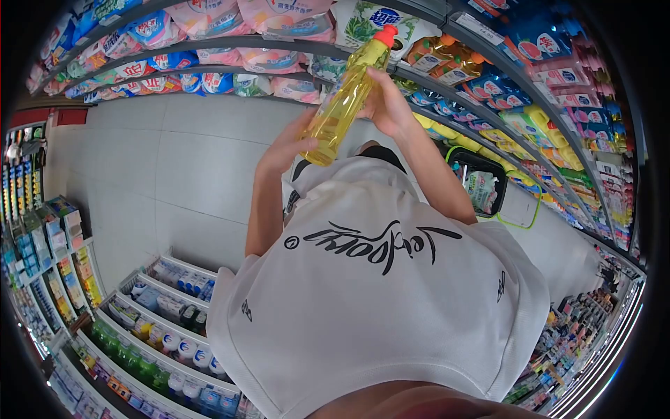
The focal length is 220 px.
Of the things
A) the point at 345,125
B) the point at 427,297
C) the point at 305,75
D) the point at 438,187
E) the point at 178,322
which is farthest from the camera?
the point at 178,322

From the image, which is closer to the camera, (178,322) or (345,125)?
(345,125)

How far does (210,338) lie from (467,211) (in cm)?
46.6

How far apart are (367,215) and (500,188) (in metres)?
1.353

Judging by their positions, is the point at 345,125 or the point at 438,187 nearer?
the point at 345,125

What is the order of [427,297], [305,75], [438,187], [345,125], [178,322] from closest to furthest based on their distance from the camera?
[427,297]
[345,125]
[438,187]
[305,75]
[178,322]

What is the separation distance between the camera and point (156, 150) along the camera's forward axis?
54.01 inches

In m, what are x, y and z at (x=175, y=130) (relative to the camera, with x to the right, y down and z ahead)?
(-1.258, -0.700, 1.358)

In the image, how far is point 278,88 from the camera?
42.10 inches

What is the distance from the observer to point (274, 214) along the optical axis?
0.418m

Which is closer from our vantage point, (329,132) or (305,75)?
(329,132)

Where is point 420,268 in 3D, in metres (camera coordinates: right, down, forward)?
(0.096, 0.055, 0.199)

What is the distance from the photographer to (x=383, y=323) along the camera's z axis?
15.4 centimetres

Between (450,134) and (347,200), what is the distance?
1119mm

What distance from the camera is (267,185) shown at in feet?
1.242

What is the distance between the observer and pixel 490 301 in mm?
148

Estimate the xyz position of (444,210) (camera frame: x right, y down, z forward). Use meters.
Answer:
(0.225, -0.009, 0.365)

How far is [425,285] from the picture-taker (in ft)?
0.584

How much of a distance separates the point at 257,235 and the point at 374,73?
1.166ft

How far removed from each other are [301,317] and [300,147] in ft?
0.747

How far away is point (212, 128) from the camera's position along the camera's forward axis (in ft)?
4.568

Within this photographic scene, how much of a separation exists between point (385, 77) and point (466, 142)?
3.762 feet

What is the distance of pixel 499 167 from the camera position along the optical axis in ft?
3.339
